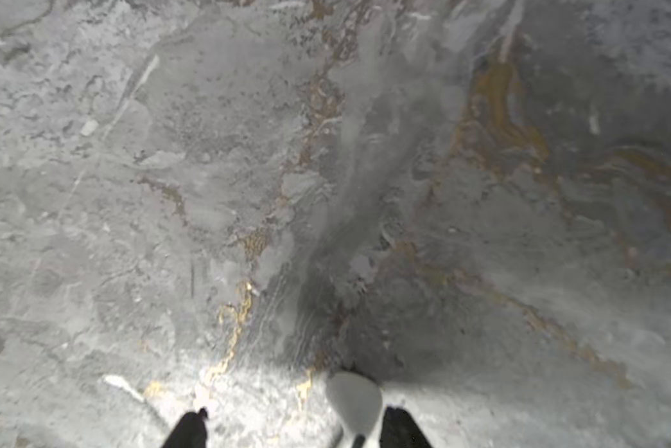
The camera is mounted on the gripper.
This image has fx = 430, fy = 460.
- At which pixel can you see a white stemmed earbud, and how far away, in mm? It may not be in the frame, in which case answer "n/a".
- (353, 402), 124 millimeters
